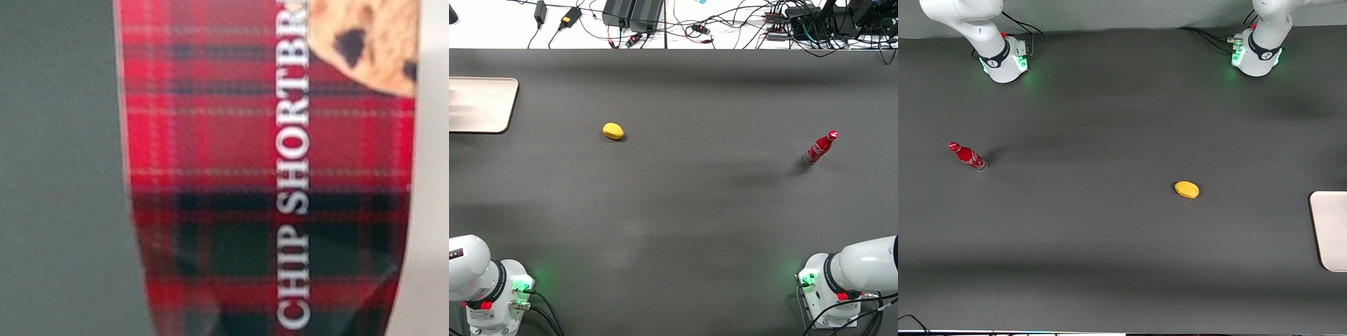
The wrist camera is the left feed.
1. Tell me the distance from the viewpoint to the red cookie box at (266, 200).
0.079 meters
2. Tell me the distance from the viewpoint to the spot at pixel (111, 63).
0.256 meters
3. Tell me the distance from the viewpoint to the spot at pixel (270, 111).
0.078 meters
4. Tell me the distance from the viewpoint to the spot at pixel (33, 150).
0.265 meters
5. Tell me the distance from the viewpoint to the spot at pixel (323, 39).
0.076 meters
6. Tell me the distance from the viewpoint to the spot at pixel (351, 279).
0.079 meters
